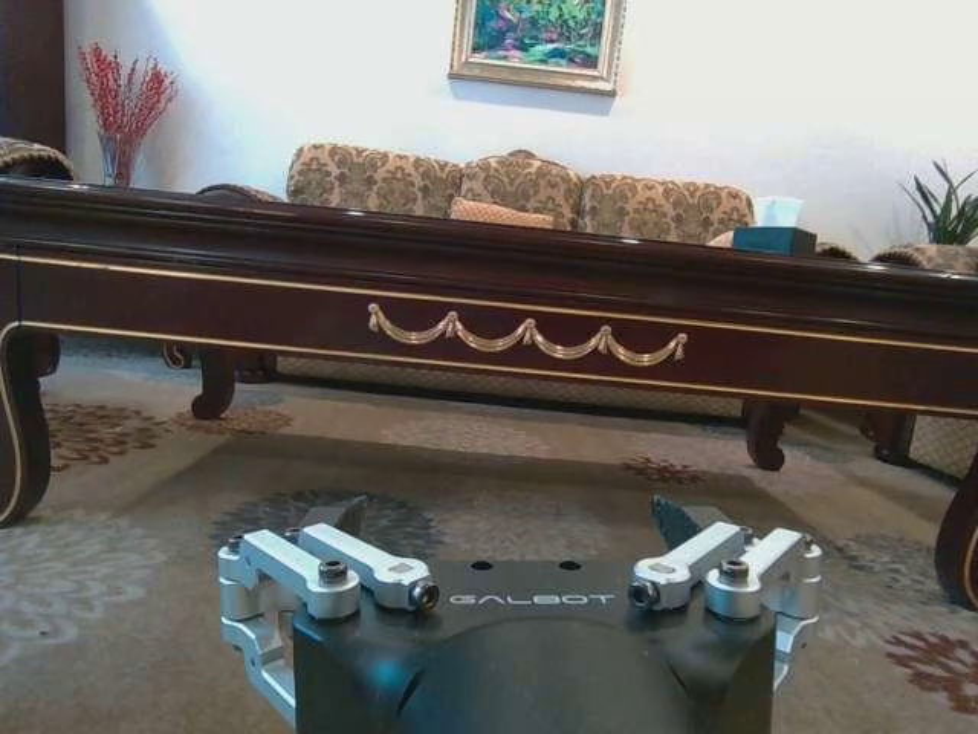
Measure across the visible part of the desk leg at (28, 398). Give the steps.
True size ≈ 27.9 cm
Edge pixels: (28, 332), (28, 513)
Size in the image = 513 - 332 = 181 px
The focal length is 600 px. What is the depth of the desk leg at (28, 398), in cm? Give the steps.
Distance from the camera = focal length * true size / size in the image = 600 * 27.9 / 181 = 92.5 cm
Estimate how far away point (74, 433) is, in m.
1.354
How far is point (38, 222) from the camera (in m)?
0.815
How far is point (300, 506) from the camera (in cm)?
107.8
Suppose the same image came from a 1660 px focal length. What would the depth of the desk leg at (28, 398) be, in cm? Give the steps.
Distance from the camera = focal length * true size / size in the image = 1660 * 27.9 / 181 = 255.9 cm
